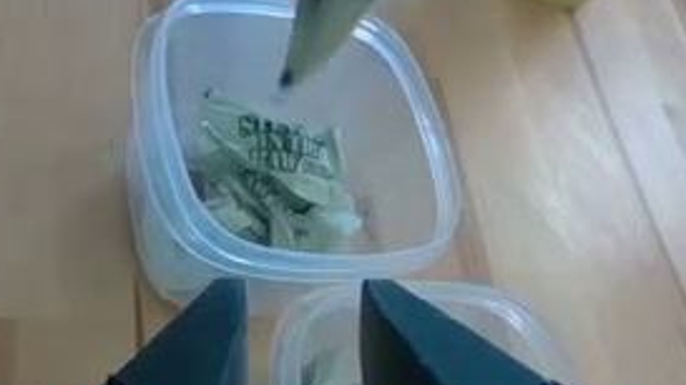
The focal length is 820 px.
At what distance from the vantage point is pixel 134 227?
23.7 cm

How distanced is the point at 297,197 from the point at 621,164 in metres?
0.184

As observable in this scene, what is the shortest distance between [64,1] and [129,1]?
0.024 m

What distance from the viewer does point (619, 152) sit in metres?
0.373

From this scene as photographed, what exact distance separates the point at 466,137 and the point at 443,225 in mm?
113

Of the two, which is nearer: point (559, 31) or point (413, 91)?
point (413, 91)

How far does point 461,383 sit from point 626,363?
253 mm

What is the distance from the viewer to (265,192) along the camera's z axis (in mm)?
240

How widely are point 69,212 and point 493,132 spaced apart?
0.179 metres

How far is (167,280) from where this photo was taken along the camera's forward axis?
0.225 meters

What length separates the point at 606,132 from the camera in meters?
0.376

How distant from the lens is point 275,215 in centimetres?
24.0

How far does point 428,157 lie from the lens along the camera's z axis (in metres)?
0.234

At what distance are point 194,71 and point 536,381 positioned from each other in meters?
0.165

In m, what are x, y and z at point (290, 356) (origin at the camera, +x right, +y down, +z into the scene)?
(-0.012, 0.036, 0.182)

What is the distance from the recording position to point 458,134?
0.328m

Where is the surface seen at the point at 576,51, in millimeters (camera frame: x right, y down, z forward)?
(107, -66, 397)

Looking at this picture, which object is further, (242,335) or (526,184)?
(526,184)

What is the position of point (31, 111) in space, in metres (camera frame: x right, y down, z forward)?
(-0.094, -0.024, 0.239)

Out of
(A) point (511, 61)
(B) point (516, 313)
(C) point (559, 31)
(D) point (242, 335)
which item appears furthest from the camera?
(C) point (559, 31)

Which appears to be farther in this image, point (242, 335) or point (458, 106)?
point (458, 106)

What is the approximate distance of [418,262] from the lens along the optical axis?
209mm

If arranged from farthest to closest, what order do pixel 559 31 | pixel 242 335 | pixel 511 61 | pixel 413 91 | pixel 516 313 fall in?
pixel 559 31
pixel 511 61
pixel 413 91
pixel 516 313
pixel 242 335
